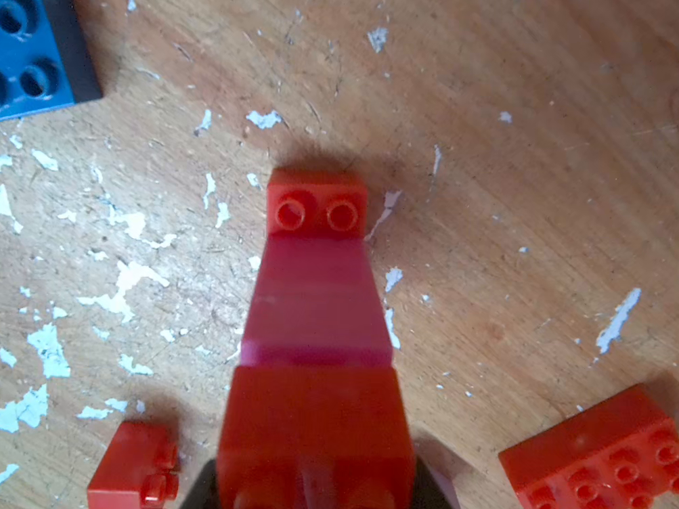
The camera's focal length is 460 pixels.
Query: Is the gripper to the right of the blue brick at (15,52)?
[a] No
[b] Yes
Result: b
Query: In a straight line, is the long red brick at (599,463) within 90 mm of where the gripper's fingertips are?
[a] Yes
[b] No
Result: b
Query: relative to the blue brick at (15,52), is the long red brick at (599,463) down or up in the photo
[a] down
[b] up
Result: a
